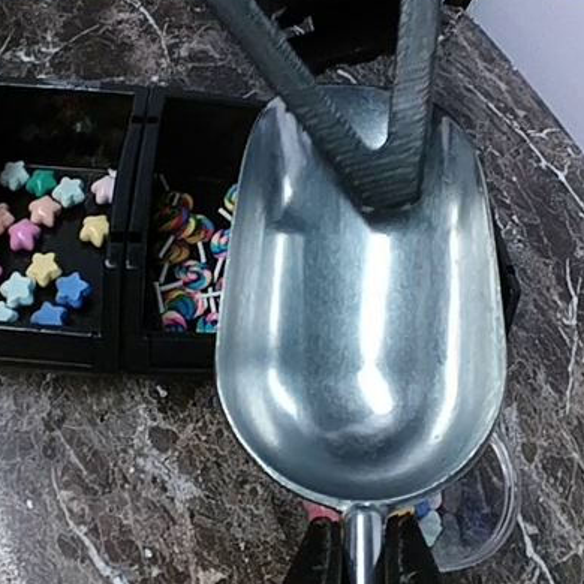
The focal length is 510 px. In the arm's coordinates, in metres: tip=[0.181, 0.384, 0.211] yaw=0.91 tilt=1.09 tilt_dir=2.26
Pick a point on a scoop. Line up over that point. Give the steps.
Scoop: pixel (360, 355)
Going straight down, the gripper lands at: (362, 537)
Gap right in the image ≈ 0.003 m
Gap up in the image ≈ 0.045 m
Image right, in the arm's axes = (cos(yaw), sin(yaw)) = (cos(0.91), sin(0.91)) = (0.614, 0.790)
Image up, in the arm's axes = (-sin(yaw), cos(yaw)) = (-0.790, 0.614)
Move = gap right × image right + gap up × image up = 0.003 × (0.614, 0.790) + 0.045 × (-0.790, 0.614) = (-0.034, 0.030) m
New position = tip + move = (0.181, 0.384) + (-0.034, 0.030) = (0.147, 0.414) m
Length of the move = √((-0.034)² + 0.030²) = 0.045 m
Already lined up (within 0.02 m)? 0.045 ≥ 0.02, so no
